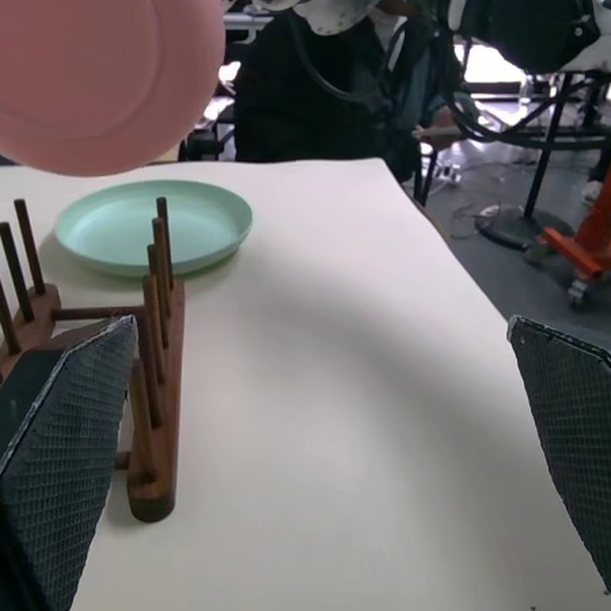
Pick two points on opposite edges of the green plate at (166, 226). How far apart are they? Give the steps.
Real size ≈ 18.7 cm
Opposite edges: (56, 233), (251, 222)
Apparent size = √((251 - 56)² + (233 - 222)²) = 195 px
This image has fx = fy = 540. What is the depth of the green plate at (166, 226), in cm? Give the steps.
Distance from the camera = focal length × real size / apparent size = 540 × 18.7 / 195 = 51.8 cm
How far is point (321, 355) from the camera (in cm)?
39.4
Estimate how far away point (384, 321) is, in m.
0.43
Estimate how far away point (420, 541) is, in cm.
26.8
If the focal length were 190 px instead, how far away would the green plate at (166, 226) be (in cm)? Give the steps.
Distance from the camera = focal length × real size / apparent size = 190 × 18.7 / 195 = 18.2 cm
